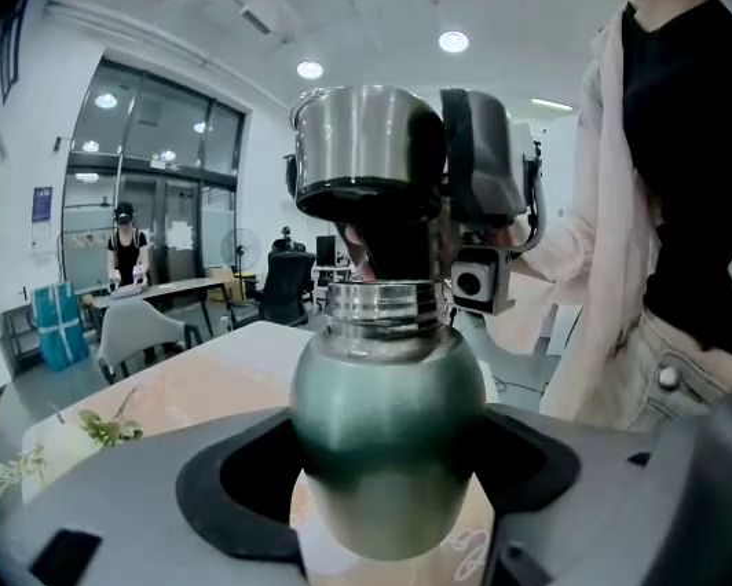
- How far off is point (202,246) from whoever took this picture (centimetres)? Round it.
- 386 cm
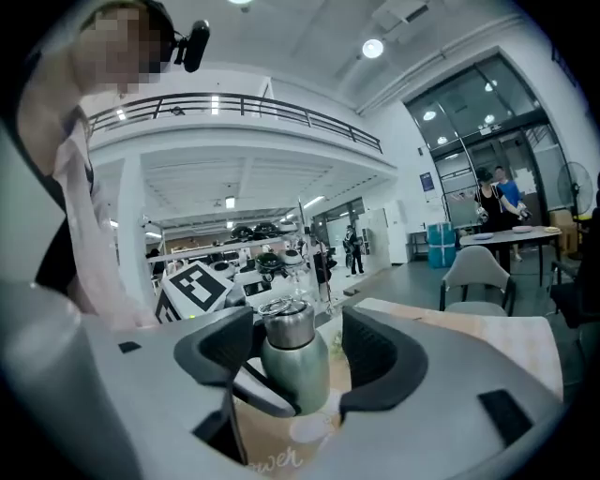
- How far off is point (365,225) from whoever took this picture (centimetres)? Round it.
- 417 cm
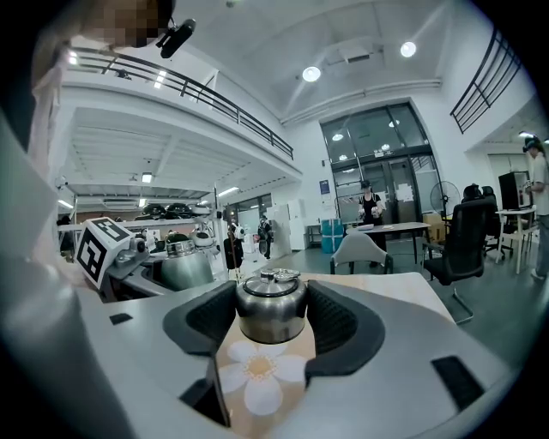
- How far off is point (340,189) from whoever took this picture (centimetres)? Round it.
- 401 cm
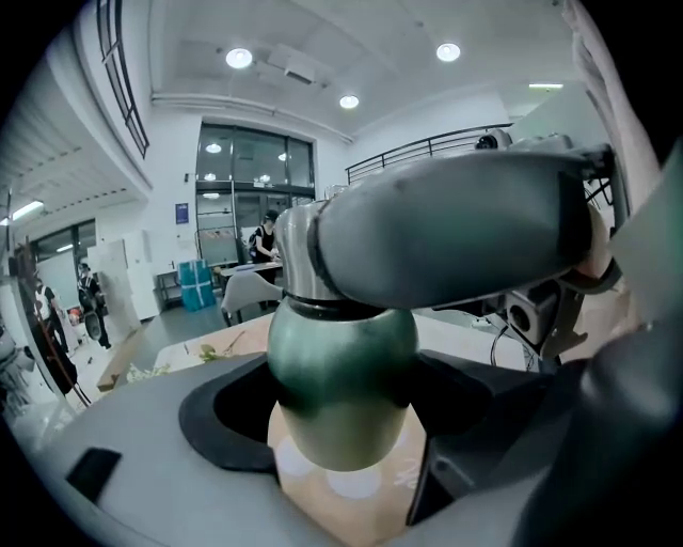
- How far off is point (300,183) from whoever took this picture (centimetres)? Round it.
- 488 cm
